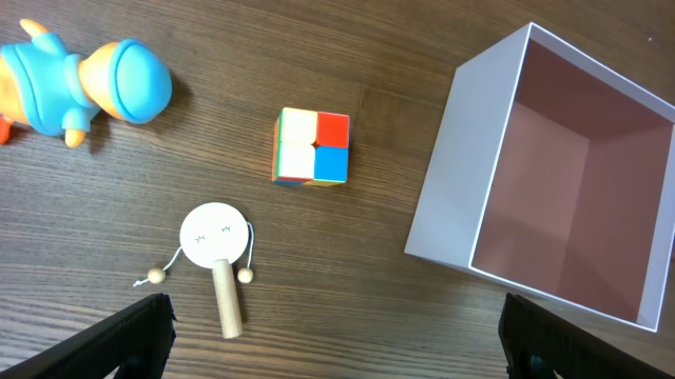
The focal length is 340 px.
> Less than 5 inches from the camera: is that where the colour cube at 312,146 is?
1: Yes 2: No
2
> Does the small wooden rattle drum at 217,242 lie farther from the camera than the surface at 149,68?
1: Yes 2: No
1
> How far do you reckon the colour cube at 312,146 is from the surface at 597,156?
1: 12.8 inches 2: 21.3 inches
1
